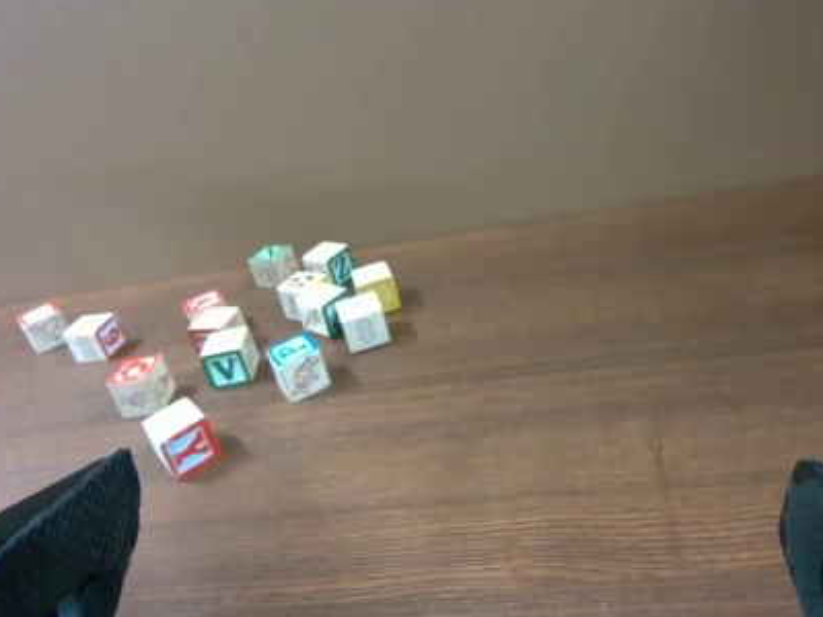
How long is a straight line from the fingertips to the pale wooden cube at pixel <295, 358> in cm? Roughly is fine.
=> about 36 centimetres
How long is a straight line from the fingertips to the pale pretzel-marked cube at pixel <359, 309> in cm? Roughly is fine.
=> about 39 centimetres
How long is a straight line from the fingertips to the red-faced cube at pixel <175, 426> in cm? Roughly is fine.
=> about 34 centimetres
